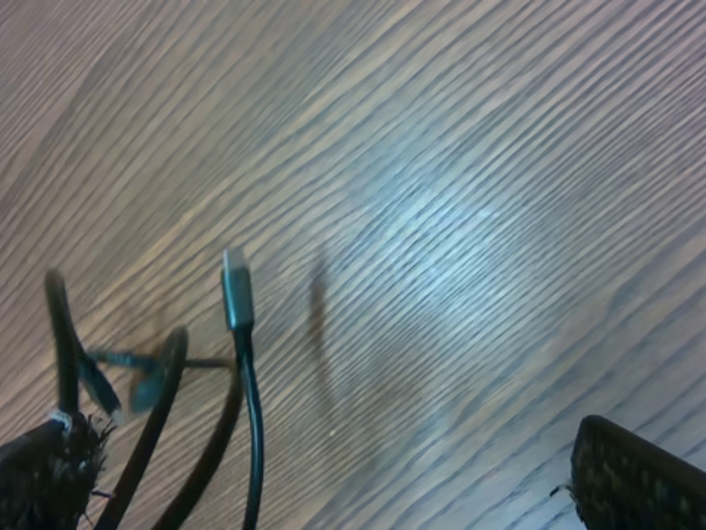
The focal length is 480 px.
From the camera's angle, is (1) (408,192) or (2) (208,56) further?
(2) (208,56)

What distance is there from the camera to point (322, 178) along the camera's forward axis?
0.789ft

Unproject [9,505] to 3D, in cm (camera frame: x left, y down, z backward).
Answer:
(4.9, 3.4, -6.7)

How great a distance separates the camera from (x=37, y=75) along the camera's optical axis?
0.989ft

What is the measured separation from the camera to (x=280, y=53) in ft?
0.825

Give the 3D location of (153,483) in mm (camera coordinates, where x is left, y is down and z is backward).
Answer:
(109, 120, -259)

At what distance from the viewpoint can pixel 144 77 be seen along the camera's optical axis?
276 millimetres

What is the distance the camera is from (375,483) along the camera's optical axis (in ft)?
0.736

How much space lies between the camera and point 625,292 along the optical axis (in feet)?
0.653

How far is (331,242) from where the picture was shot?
23.7 centimetres

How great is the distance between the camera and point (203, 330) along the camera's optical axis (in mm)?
255

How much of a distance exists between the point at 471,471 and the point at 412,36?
205 millimetres

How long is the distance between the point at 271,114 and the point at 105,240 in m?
0.125

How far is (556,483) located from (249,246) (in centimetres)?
18.0

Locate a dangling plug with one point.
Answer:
(237, 290)

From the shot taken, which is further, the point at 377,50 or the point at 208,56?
the point at 208,56

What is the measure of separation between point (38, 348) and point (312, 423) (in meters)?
0.183

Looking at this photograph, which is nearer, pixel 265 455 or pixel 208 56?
pixel 265 455
